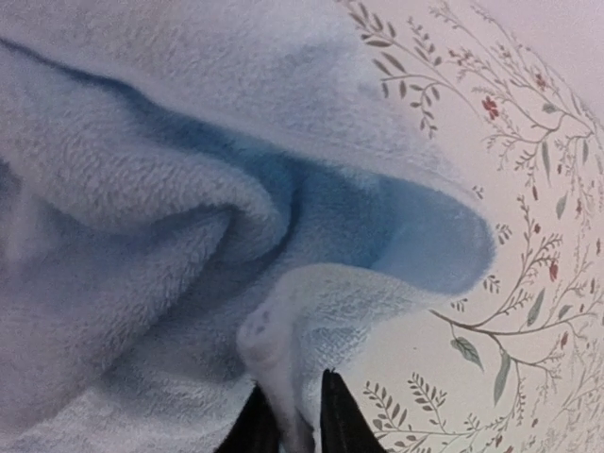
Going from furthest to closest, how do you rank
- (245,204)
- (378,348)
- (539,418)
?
(539,418)
(378,348)
(245,204)

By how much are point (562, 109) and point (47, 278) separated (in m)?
0.344

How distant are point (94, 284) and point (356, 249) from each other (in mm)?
85

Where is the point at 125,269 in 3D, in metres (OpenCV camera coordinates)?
(-0.048, 0.013, 0.080)

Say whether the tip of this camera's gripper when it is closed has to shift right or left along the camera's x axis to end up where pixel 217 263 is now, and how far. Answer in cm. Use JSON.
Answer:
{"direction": "left", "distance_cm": 2.6}

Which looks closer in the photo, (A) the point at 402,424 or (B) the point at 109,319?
(B) the point at 109,319

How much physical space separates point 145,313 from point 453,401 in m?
0.162

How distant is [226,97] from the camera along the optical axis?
8.0cm

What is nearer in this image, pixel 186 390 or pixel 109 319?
pixel 109 319

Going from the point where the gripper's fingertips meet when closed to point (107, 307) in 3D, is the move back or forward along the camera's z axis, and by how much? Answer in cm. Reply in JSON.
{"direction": "back", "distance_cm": 1.8}

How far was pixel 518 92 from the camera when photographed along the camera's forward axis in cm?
17.3

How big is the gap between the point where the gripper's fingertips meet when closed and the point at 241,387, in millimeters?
25

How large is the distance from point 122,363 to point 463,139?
18.2cm

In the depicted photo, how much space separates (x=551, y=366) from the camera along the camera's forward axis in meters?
0.187

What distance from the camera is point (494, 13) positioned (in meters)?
0.170

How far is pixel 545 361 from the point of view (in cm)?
18.2

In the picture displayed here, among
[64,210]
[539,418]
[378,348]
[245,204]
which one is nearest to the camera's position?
[64,210]

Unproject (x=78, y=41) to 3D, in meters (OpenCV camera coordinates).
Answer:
(-0.056, -0.046, 0.060)

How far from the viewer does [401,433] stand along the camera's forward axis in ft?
0.438

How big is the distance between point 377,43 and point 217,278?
0.408 ft

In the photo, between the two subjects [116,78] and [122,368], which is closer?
[116,78]

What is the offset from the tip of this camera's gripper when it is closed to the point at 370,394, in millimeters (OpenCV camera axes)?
(31, 25, 33)

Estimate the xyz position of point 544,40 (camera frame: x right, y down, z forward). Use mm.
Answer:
(196, -146, 177)

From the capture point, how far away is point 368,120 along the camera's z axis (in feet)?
0.283

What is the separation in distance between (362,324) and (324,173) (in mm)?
56

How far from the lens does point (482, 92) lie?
15.8 centimetres

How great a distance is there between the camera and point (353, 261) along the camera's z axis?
110 millimetres
